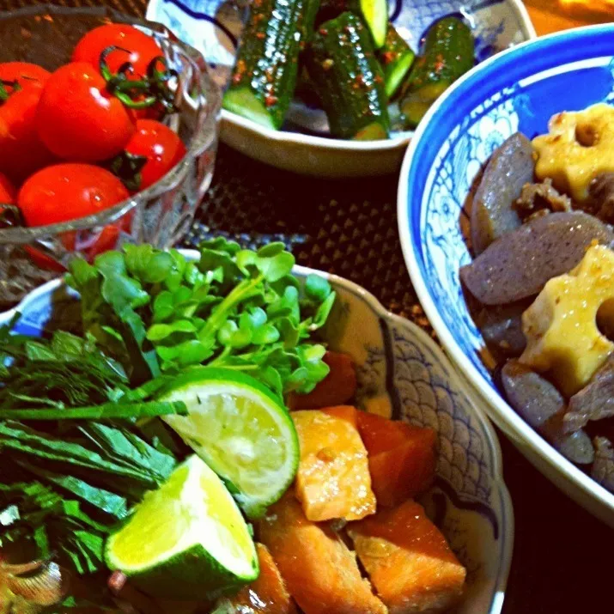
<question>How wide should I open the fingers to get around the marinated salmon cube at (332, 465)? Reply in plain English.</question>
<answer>The marinated salmon cube at (332, 465) is roughly 1.8 cm across.</answer>
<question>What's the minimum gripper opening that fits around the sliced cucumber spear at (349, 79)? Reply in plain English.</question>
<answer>To grasp the sliced cucumber spear at (349, 79), the gripper must open about 2.3 cm.</answer>
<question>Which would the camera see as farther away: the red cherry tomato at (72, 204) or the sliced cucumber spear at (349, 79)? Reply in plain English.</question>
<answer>Of the two, the red cherry tomato at (72, 204) and the sliced cucumber spear at (349, 79), the farther is the sliced cucumber spear.</answer>
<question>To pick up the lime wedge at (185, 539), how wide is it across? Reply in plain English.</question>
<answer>The lime wedge at (185, 539) has a width of 3.0 cm.</answer>
